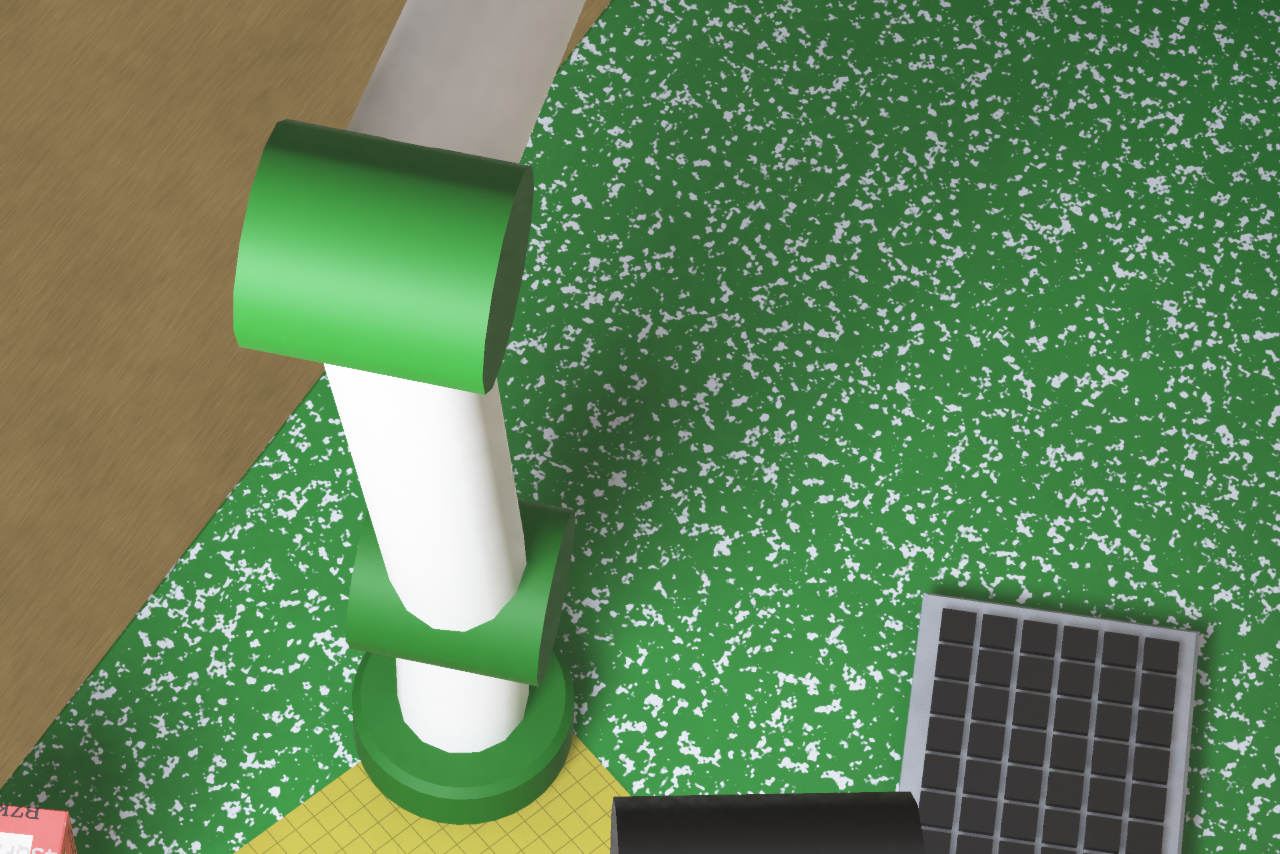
Who's closer to the camera, the spot at 169,776 or the spot at 407,19? the spot at 407,19
Please tell me the depth of the spot at 460,791 as seen from the camera. Round it. 6 ft
please estimate depth for the spot at 384,386
Round it. 5 ft
Is the spot at 600,839 in excess of 3 ft from the lens? Return a boolean. true
From this vantage point, how far off is the spot at 380,758? Round it. 6 ft
Give me the depth of the spot at 970,684. Round it. 6 ft
